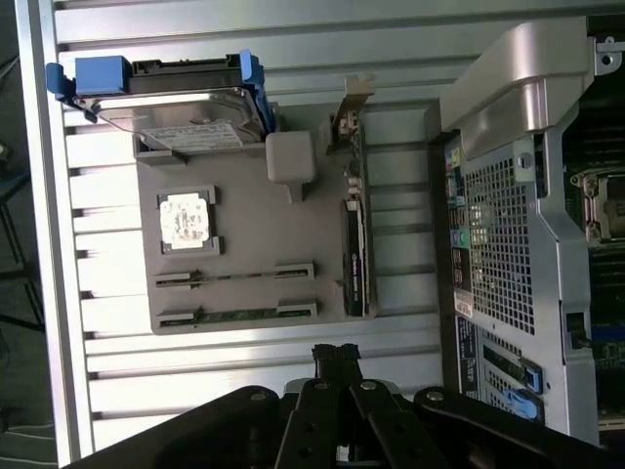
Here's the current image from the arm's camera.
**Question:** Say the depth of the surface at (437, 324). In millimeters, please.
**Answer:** 367mm

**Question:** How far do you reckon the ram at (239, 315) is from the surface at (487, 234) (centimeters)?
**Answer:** 22.0cm

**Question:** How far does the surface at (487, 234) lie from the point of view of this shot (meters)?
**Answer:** 0.283m

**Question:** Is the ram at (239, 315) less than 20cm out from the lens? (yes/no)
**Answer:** no

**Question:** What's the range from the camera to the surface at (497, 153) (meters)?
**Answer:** 0.259m

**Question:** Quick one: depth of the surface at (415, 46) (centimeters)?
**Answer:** 36.9cm

